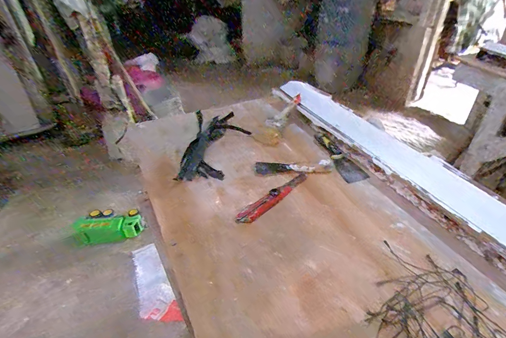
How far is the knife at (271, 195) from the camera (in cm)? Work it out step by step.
Edge pixels: (238, 222), (305, 173)
Physical size across the line of sight ≈ 16.9 cm
Apparent size = √((305 - 238)² + (222 - 173)²) = 83 px
Focal length ≈ 290 px
Depth = focal length × physical size / apparent size = 290 × 16.9 / 83 = 59.0 cm
